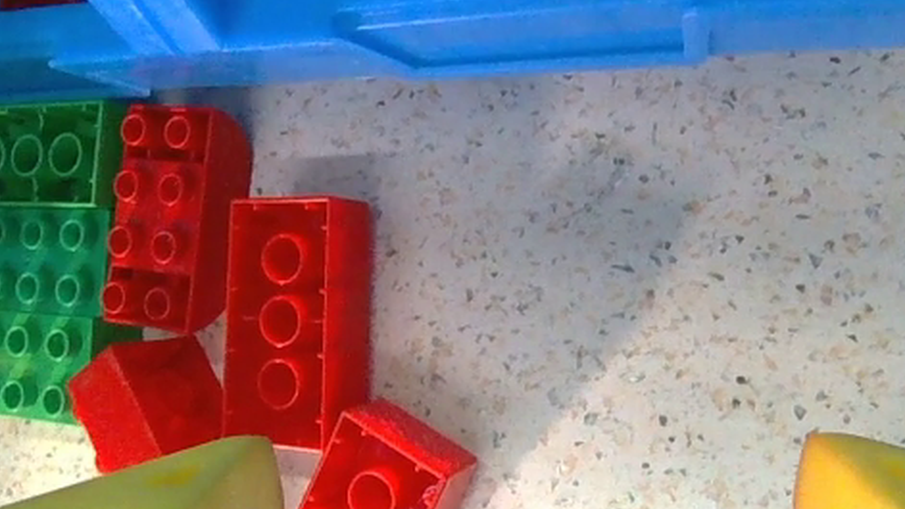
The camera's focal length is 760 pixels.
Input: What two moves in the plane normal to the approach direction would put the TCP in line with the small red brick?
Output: 0.04 meters to the left and 0.07 meters down to line up with the small red brick.
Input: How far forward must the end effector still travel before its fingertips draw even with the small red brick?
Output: Still 0.06 meters.
